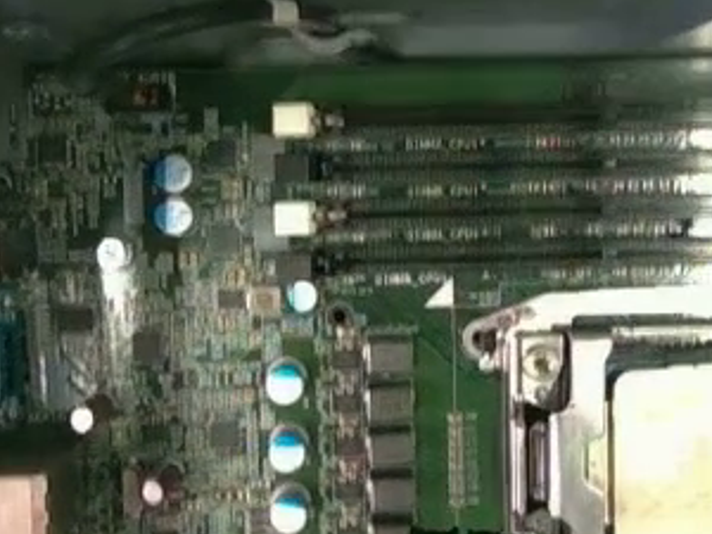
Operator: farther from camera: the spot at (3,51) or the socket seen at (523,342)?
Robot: socket seen at (523,342)
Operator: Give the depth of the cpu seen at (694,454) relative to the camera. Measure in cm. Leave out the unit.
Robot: 21.3
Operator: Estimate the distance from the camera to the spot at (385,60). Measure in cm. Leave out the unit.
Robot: 20.1
